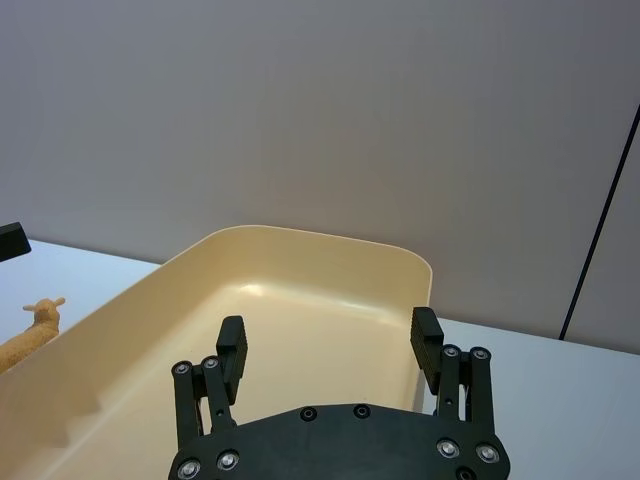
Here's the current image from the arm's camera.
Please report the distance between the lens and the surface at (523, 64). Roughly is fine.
32 cm
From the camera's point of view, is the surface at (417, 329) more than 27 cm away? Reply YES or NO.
NO
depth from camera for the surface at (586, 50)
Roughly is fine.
30 cm
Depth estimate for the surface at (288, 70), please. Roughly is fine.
38 cm
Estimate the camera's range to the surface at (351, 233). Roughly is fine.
44 cm
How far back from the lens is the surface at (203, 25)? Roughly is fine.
38 cm
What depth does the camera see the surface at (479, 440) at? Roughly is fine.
10 cm
